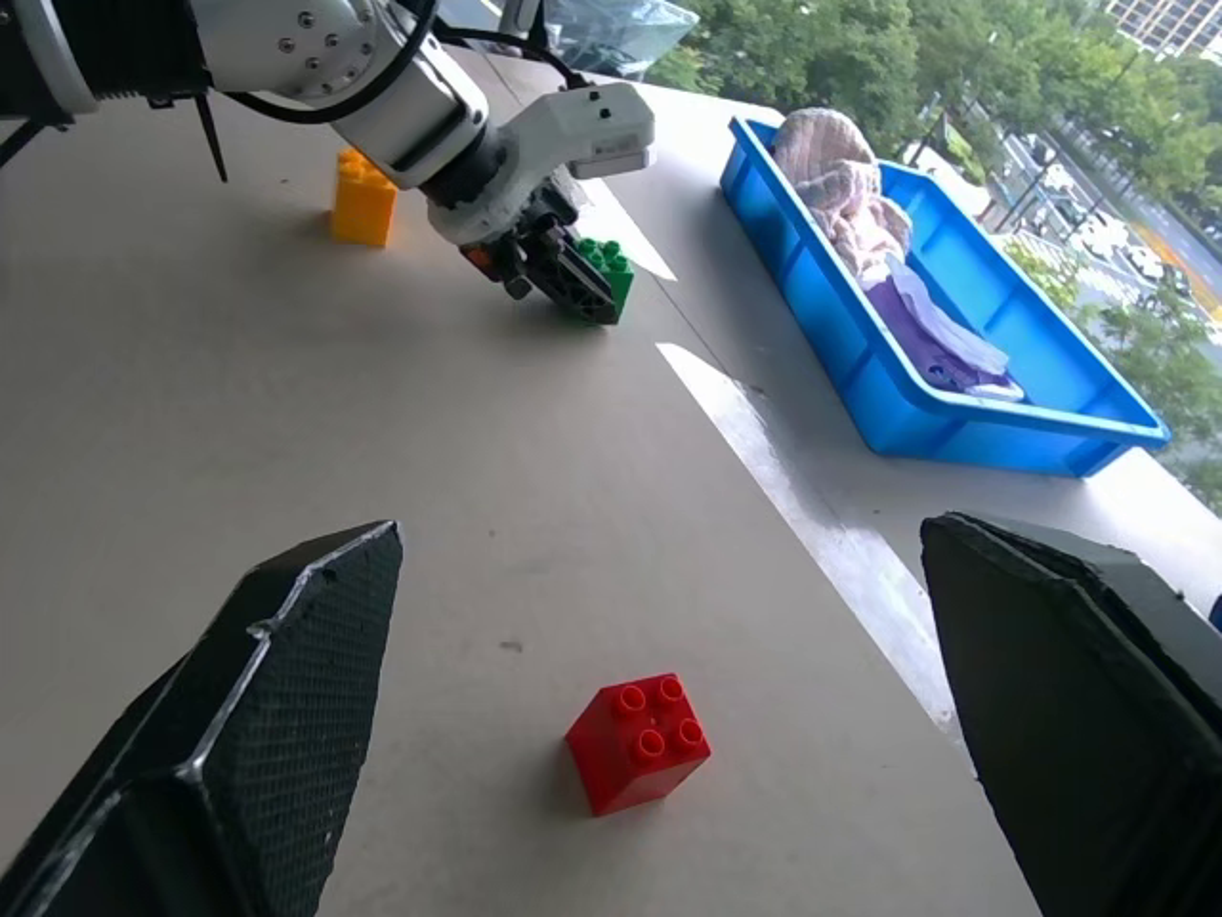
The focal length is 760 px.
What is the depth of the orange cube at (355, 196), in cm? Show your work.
Physical span ≈ 3.0 cm
Endpoints: (334, 194), (395, 201)
Span in the image = √((395 − 334)² + (201 − 194)²) = 61 px
Distance from the camera = focal length × physical span / span in the image = 760 × 3.0 / 61 = 37.4 cm
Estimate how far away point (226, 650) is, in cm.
6.5
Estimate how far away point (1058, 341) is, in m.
0.55
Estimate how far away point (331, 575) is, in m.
0.08
